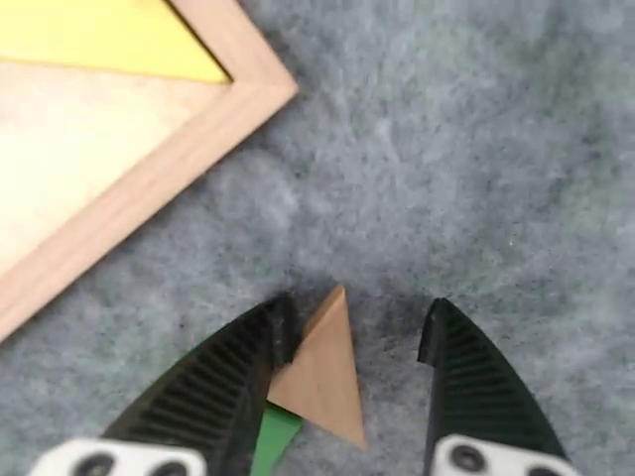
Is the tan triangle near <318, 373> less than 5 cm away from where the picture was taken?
no
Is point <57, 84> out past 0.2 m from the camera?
no
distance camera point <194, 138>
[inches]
4 in
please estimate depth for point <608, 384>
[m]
0.14 m
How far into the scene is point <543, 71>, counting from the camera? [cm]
11 cm
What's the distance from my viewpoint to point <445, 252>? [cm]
12 cm
